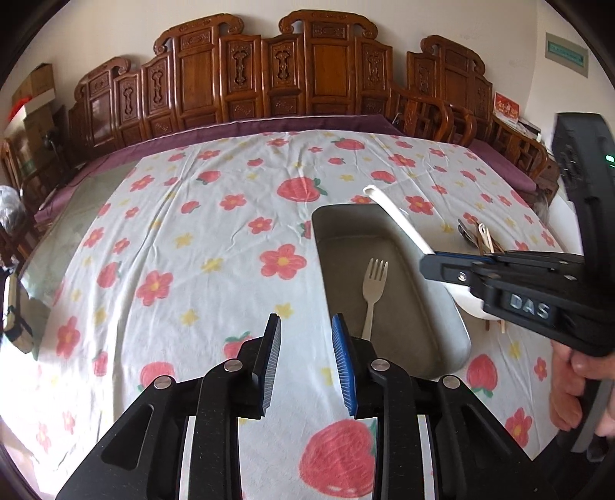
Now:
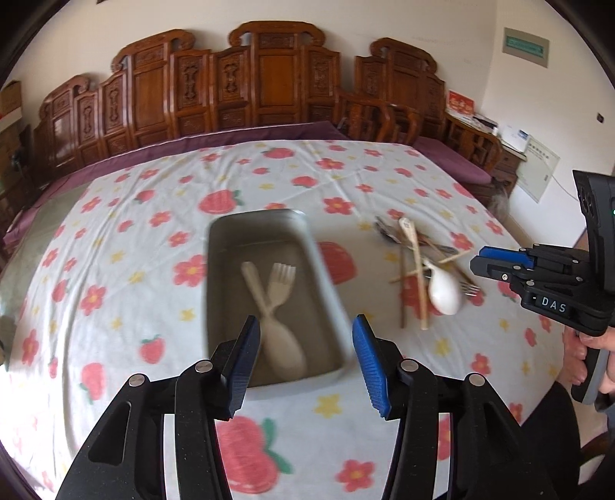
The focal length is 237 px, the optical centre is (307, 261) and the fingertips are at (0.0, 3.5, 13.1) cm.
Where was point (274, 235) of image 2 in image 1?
[370, 230]
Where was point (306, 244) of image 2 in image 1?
[404, 242]
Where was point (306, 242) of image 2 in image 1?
[404, 240]
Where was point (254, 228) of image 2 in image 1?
[354, 220]
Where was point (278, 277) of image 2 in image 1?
[374, 273]
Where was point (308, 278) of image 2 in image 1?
[407, 277]
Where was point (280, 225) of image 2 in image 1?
[378, 220]
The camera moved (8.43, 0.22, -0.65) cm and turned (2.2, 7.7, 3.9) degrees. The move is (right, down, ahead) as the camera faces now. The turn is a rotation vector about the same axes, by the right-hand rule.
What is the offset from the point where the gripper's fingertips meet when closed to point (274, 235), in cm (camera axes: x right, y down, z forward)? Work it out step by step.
In image 1: (370, 230)
Lens distortion: small
Without the rotation = (370, 230) rotated by (-2.2, -7.7, -3.9) degrees = (335, 237)
Parallax in x = 335 - 274 = 61 px
Pixels from centre = 335 - 307 = 28 px
Depth = (focal length * move right - pixels from centre * move ahead) / parallax = (237 * 8.43 - 28 * (-0.65)) / 61 = (1997.91 - (-18.2)) / 61 = 2016.11 / 61 = 33.1 cm
Right of the camera = (x - centre x) * depth / focal length = (274 - 307) * 33.1 / 237 = -4.6 cm
Down from the camera = (y - centre y) * depth / focal length = (235 - 261) * 33.1 / 237 = -3.6 cm
From the fingertips = (right, down, depth) - fingertips = (-4.6, -3.6, 33.1) - (0.0, 3.5, 13.1) = (-4.6, -7.1, 20.0) cm
Would the fingertips close on that exact spot? no
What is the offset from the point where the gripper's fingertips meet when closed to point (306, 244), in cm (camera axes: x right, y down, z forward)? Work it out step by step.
In image 1: (404, 242)
Lens distortion: too large to triangulate
Estimated depth: about 30.0 cm
Right of the camera = (x - centre x) * depth / focal length = (306 - 307) * 30.0 / 237 = -0.1 cm
Down from the camera = (y - centre y) * depth / focal length = (244 - 261) * 30.0 / 237 = -2.2 cm
From the fingertips = (right, down, depth) - fingertips = (-0.1, -2.2, 30.0) - (0.0, 3.5, 13.1) = (-0.1, -5.7, 16.9) cm
Would the fingertips close on that exact spot? no
